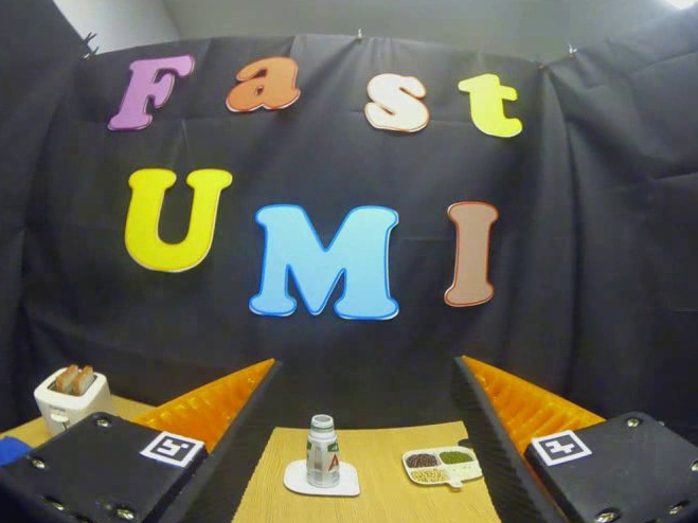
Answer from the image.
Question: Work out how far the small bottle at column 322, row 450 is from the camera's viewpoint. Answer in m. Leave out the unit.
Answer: 0.501

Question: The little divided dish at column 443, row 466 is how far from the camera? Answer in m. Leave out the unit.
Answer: 0.573

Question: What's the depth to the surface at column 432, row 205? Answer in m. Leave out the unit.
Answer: 0.771

